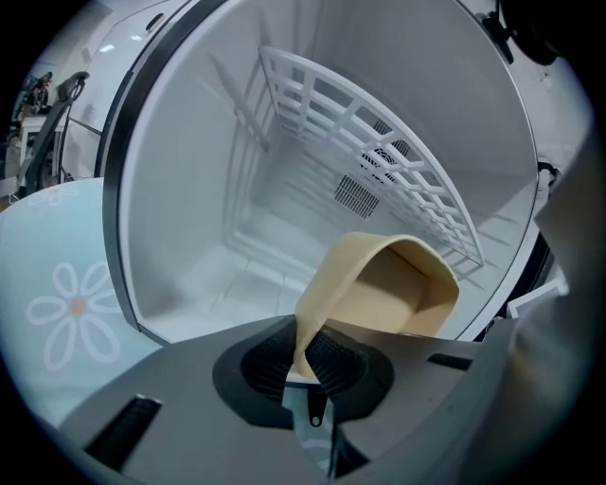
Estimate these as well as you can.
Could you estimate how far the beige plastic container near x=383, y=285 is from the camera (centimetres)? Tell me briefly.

Approximately 13.4 cm.

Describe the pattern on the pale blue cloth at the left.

It has a white flower outline with an orange centre.

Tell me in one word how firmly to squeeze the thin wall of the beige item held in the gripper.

Gently

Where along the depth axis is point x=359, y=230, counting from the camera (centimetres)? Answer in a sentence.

It's roughly 26.9 cm from the lens.

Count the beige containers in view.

There is one beige container.

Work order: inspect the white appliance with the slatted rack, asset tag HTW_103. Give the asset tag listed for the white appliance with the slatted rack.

Asset tag HTW_103

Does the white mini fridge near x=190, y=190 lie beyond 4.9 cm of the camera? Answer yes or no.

yes

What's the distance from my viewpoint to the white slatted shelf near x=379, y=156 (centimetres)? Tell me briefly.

Depth: 12.0 cm.

